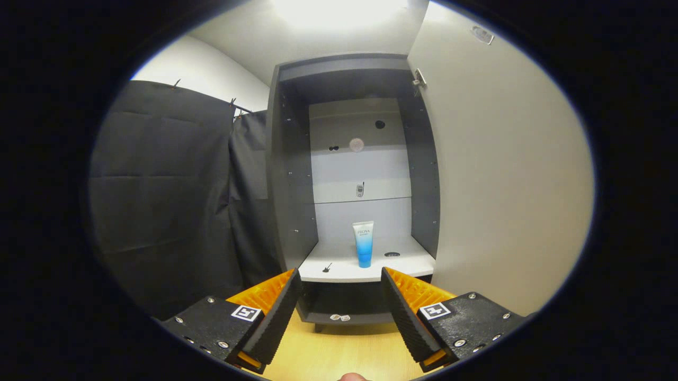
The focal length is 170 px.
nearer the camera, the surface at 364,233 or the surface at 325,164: the surface at 364,233
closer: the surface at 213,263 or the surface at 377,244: the surface at 377,244
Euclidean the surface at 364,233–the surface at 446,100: 36.8 centimetres
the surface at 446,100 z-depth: 22.2 centimetres
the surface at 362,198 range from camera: 59.1 centimetres
